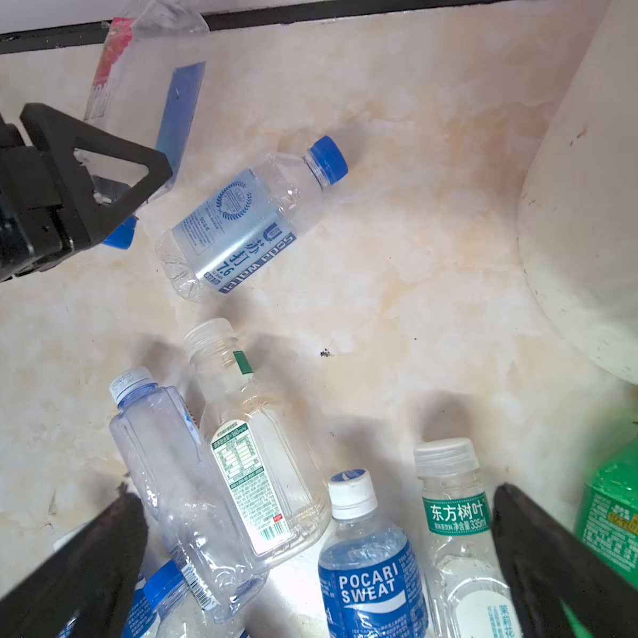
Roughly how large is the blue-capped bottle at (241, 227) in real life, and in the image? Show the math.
Physical size ≈ 15.9 cm
Opposite edges: (171, 282), (339, 151)
Apparent size = √((339 - 171)² + (282 - 151)²) = 213 px
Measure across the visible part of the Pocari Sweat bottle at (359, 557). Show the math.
Physical size ≈ 5.9 cm
Opposite edges: (318, 565), (411, 549)
Apparent size = √((411 - 318)² + (565 - 549)²) = 94 px
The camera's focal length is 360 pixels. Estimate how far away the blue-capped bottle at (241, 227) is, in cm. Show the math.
Distance from the camera = focal length × physical size / apparent size = 360 × 15.9 / 213 = 26.9 cm
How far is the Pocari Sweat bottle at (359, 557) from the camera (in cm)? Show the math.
Distance from the camera = focal length × physical size / apparent size = 360 × 5.9 / 94 = 22.6 cm
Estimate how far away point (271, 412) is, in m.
0.25
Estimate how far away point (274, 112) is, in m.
0.34
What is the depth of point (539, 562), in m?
0.07
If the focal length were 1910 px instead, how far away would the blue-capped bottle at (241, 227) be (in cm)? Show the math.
Distance from the camera = focal length × physical size / apparent size = 1910 × 15.9 / 213 = 142.6 cm
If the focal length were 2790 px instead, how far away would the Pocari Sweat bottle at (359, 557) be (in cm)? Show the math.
Distance from the camera = focal length × physical size / apparent size = 2790 × 5.9 / 94 = 175.1 cm
